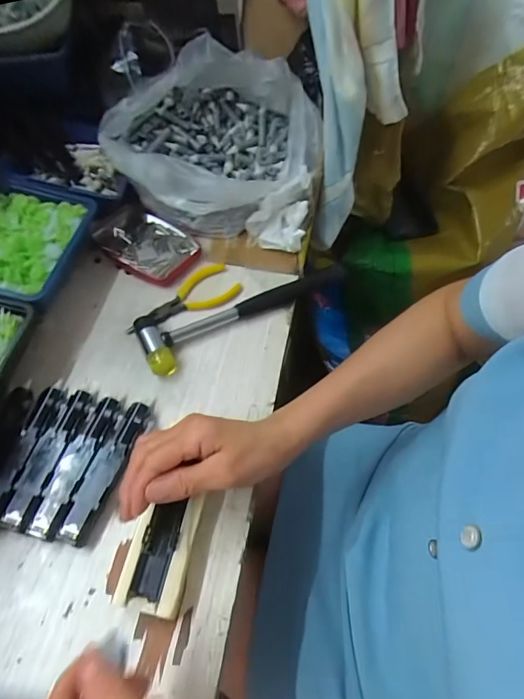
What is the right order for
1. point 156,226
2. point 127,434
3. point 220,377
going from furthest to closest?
point 156,226 > point 220,377 > point 127,434

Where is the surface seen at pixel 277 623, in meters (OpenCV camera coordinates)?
(0.016, 0.291, 0.439)

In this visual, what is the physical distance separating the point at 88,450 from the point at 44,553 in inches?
3.20

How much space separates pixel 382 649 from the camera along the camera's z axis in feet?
1.044

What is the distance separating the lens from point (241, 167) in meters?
0.518

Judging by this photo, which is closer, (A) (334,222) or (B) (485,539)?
(B) (485,539)

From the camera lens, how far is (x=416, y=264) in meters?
0.592

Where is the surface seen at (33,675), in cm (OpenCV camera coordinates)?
(-15.6, 22.3, 28.2)

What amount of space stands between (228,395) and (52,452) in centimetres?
15.7

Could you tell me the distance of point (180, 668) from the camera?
28.6 centimetres

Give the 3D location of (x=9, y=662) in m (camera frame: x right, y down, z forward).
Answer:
(-0.176, 0.217, 0.288)

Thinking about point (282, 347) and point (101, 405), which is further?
point (282, 347)

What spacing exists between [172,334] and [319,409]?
0.569 ft

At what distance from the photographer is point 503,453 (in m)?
0.218

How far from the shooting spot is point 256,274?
18.48 inches

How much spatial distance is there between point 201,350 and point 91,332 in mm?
119

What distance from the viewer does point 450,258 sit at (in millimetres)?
587

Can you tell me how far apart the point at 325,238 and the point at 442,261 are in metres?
0.187

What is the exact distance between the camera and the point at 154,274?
1.546 feet

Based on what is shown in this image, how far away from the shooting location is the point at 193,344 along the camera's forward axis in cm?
41.6

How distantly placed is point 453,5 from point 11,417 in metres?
0.688

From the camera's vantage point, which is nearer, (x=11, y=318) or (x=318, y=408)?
(x=318, y=408)

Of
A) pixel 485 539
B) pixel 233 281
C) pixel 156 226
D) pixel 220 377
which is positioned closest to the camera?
pixel 485 539
